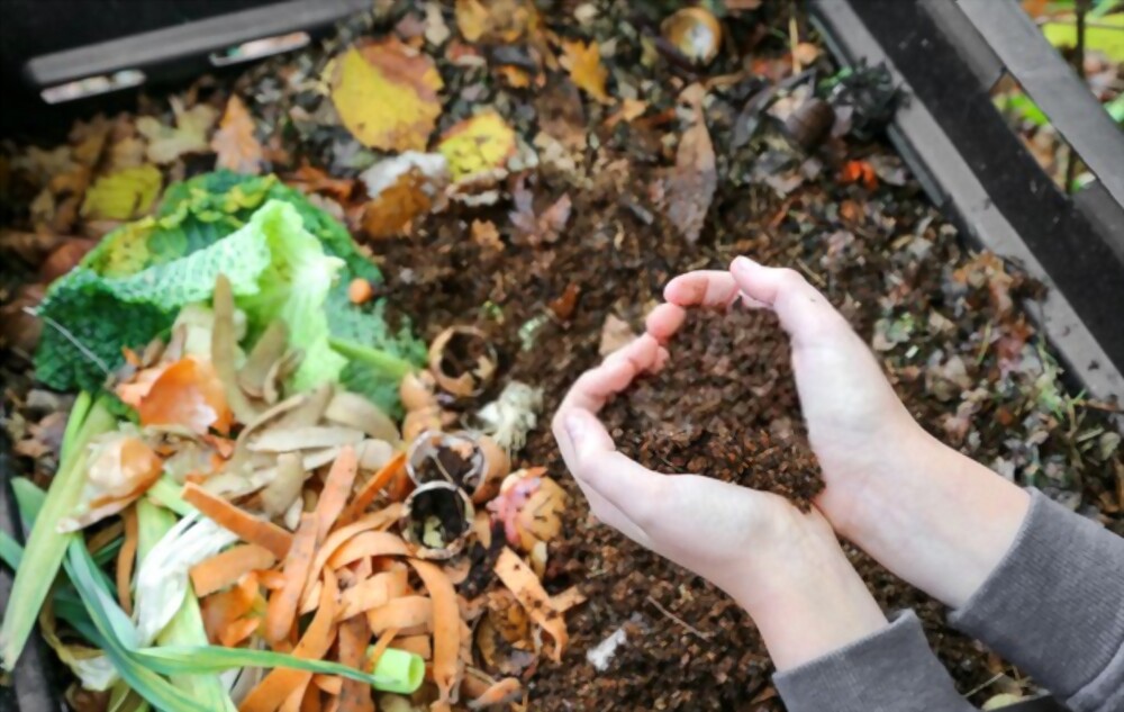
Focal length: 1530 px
Give me the width of the dried brown leaf located at (692, 177), please.
3.5 cm wide.
Give me the longest visible dimension of the dried brown leaf located at (692, 177).
11.0 cm.
